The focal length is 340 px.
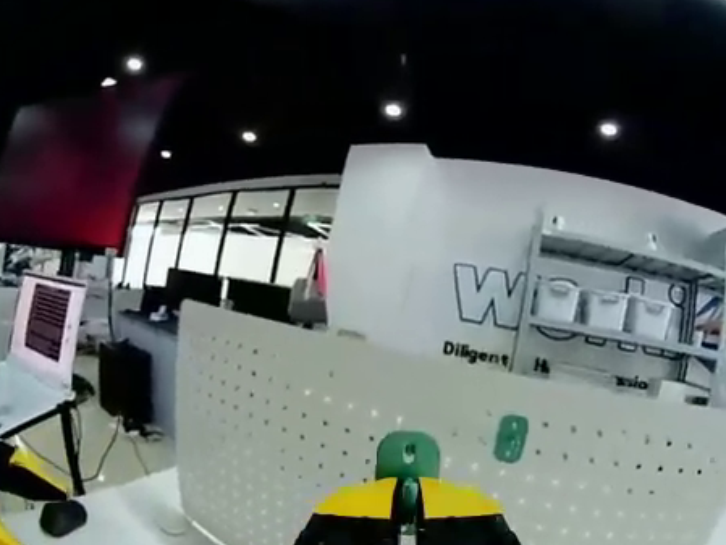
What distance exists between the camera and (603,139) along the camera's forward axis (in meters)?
2.17

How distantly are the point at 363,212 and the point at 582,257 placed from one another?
1.81 metres

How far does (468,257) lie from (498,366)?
895mm

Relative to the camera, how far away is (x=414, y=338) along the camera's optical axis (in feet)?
8.90

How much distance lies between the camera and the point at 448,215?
2.77m

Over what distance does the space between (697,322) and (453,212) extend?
230.4cm

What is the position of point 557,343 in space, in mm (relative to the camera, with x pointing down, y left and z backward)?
(510, -1461, -2247)

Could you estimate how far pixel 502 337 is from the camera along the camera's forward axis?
244.5cm

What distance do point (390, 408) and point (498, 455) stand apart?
0.11 m

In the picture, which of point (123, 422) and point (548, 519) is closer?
point (548, 519)

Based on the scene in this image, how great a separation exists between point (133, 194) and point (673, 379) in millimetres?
3237

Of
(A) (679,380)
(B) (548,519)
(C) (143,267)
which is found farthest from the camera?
(C) (143,267)

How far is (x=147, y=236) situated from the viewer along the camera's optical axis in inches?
202.25

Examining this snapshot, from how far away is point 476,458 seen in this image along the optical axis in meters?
0.26

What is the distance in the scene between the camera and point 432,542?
0.06m

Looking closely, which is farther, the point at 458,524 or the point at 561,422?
the point at 561,422

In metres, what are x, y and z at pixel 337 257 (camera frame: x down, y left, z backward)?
(-0.125, 0.220, -2.900)

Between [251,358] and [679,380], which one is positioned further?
[679,380]

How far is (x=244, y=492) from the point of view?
358mm

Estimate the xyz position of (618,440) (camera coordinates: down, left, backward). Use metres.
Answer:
(0.138, -0.216, -0.204)

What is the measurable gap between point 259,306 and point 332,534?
3858 mm

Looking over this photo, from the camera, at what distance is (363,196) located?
2.92 metres

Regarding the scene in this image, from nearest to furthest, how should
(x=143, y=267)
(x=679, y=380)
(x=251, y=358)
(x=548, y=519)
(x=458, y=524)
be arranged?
1. (x=458, y=524)
2. (x=548, y=519)
3. (x=251, y=358)
4. (x=679, y=380)
5. (x=143, y=267)
